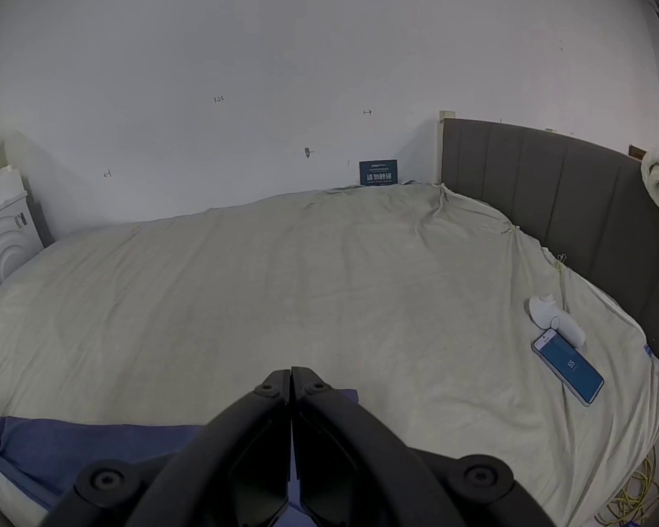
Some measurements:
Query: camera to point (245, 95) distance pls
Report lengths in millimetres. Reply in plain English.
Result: The estimated depth of point (245, 95) from the camera is 893 millimetres.
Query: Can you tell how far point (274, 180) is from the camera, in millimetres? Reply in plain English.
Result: Along the camera's viewing axis, point (274, 180) is 1095 millimetres out.
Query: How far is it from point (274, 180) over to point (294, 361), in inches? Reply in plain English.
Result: The real-world distance between point (274, 180) and point (294, 361) is approximately 36 inches.
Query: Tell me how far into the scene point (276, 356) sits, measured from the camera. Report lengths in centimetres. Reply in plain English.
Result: The depth of point (276, 356) is 38 centimetres.
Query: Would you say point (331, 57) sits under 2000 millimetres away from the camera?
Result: Yes
